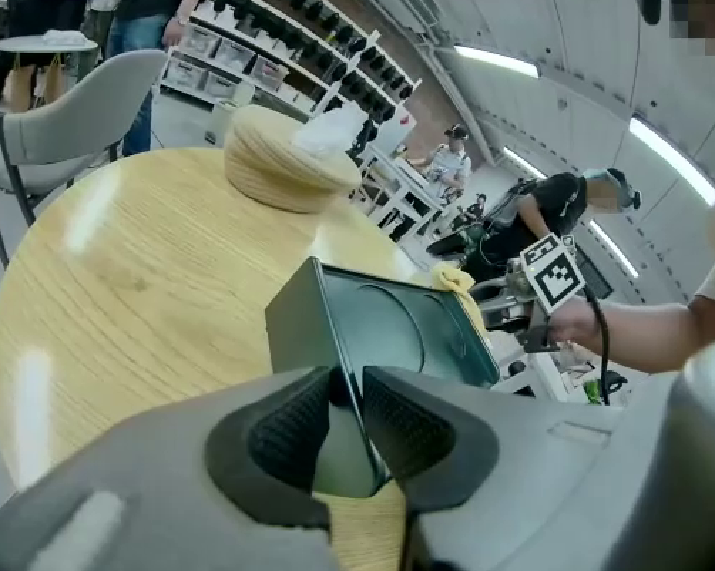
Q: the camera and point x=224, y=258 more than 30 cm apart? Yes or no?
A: no
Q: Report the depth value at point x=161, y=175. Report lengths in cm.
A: around 17.2 cm
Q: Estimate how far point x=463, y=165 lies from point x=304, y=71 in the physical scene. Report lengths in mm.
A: around 2314 mm
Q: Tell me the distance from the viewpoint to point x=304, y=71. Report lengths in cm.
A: around 191.8 cm
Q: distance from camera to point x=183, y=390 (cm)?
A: around 11.5 cm
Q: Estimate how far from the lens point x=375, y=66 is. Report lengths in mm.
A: around 2142 mm
